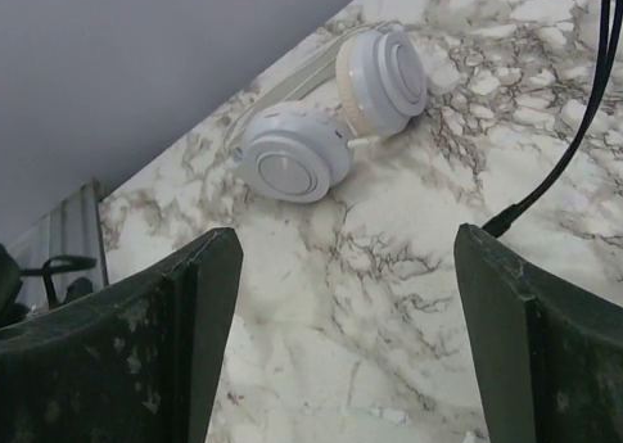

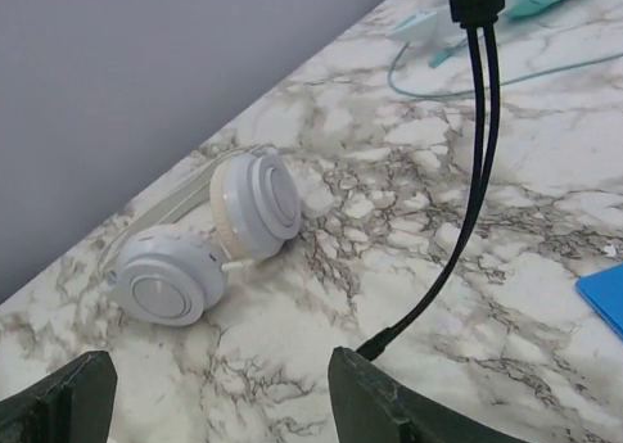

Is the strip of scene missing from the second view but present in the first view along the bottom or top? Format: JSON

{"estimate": "bottom"}

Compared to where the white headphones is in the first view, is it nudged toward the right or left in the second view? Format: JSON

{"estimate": "left"}

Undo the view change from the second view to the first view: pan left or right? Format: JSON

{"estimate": "right"}

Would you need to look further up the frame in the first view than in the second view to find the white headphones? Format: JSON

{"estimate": "yes"}

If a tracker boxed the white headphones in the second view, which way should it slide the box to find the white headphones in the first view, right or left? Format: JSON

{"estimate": "right"}

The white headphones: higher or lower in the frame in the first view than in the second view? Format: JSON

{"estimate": "higher"}

